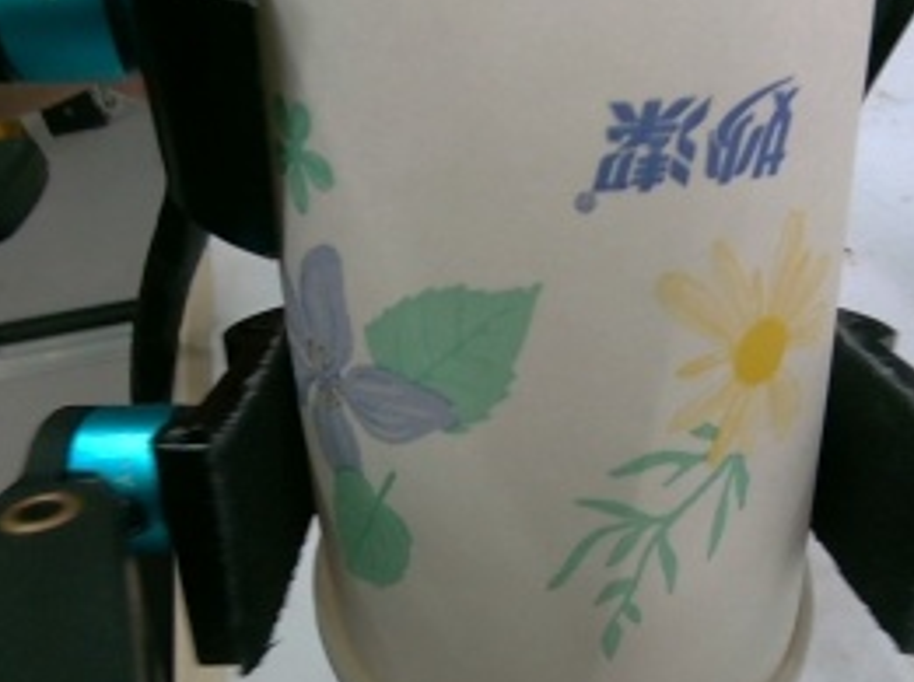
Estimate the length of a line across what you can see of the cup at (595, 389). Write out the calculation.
Real size ≈ 5.7 cm
Edge pixels: (299, 389), (824, 389)
Apparent size = 824 - 299 = 525 px
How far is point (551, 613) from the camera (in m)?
0.079
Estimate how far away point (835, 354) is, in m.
0.097
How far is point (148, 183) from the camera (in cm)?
177.1
